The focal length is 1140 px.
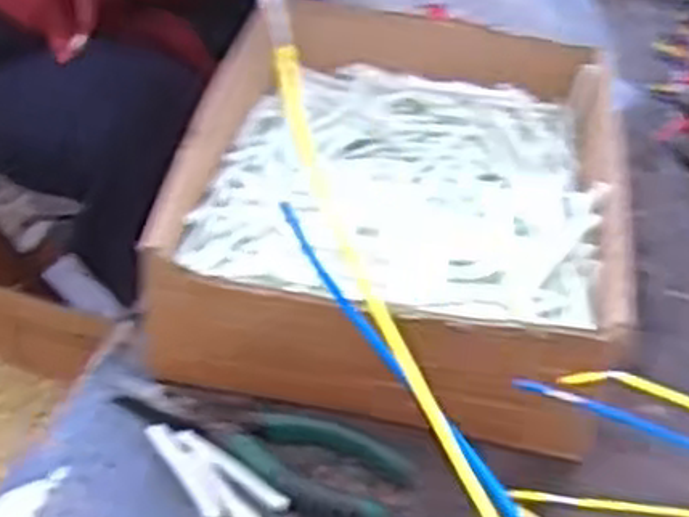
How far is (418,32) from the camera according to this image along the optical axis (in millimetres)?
1219

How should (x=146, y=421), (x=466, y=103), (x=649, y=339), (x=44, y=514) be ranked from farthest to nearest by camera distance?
1. (x=466, y=103)
2. (x=649, y=339)
3. (x=146, y=421)
4. (x=44, y=514)

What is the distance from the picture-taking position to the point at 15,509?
52.9cm

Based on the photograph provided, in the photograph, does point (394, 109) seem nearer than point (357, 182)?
No

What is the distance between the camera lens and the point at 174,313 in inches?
22.97

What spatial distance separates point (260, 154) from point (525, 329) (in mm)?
222

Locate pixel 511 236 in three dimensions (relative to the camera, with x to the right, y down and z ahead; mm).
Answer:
(92, -12, 638)

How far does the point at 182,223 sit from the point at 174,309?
48 millimetres

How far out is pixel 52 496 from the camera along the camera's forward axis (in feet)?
1.759

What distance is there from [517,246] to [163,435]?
0.215 meters

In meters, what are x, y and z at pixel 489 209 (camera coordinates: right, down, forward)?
(0.084, -0.029, 0.673)

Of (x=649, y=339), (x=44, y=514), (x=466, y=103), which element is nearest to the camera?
(x=44, y=514)

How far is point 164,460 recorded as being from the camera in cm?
56.2

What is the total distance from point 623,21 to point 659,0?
0.156 ft

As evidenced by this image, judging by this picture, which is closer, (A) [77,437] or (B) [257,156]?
(A) [77,437]

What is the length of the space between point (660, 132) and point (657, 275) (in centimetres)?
15.3

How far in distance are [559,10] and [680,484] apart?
34.6cm

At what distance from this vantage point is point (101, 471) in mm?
559

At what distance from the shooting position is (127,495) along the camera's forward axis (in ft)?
1.800

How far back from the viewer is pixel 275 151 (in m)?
0.707

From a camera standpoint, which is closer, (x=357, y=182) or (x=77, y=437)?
(x=77, y=437)

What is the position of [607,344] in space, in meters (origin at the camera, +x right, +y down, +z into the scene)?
(0.124, 0.041, 0.550)

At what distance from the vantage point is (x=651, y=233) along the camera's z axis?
747 mm
